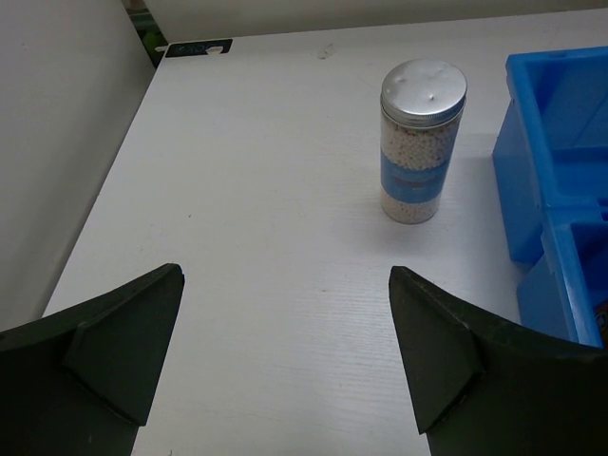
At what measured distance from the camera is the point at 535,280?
10.98 inches

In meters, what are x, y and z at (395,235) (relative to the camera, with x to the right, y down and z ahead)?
(0.099, 0.003, 0.373)

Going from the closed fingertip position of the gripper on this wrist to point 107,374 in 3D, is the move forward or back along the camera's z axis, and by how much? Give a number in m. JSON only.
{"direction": "back", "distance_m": 0.054}

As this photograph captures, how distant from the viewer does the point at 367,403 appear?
0.305m

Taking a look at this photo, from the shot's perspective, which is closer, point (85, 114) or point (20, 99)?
point (20, 99)

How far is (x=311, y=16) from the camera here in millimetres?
550

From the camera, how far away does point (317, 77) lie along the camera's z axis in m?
0.506

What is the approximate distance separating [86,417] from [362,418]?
0.857ft

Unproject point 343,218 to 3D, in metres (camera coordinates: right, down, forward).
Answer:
(0.049, -0.014, 0.394)

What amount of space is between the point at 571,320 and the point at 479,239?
0.153m

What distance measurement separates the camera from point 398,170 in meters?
0.309

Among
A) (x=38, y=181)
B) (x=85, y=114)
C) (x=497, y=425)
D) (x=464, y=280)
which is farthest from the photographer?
(x=85, y=114)

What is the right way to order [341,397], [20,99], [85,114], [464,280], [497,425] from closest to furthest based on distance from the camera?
[497,425] < [341,397] < [464,280] < [20,99] < [85,114]

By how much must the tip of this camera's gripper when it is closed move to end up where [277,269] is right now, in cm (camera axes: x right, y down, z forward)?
(-1.4, 2.1, 23.0)

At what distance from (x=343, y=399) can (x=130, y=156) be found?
0.407 m

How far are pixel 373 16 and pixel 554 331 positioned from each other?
0.479m

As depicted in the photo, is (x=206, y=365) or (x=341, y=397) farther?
(x=206, y=365)

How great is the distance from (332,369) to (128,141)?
412 millimetres

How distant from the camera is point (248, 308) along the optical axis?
365mm

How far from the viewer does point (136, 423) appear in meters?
0.111

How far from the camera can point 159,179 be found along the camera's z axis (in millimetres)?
472

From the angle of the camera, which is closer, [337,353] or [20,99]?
[337,353]

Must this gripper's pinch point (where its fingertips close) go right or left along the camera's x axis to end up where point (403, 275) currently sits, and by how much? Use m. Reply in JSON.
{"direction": "right", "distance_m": 0.043}

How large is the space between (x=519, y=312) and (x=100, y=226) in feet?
1.502

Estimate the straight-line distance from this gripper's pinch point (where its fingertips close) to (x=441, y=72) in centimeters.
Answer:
20.4

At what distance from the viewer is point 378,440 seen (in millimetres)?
291

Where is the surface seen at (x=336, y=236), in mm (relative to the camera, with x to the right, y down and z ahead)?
(41, 4, 385)
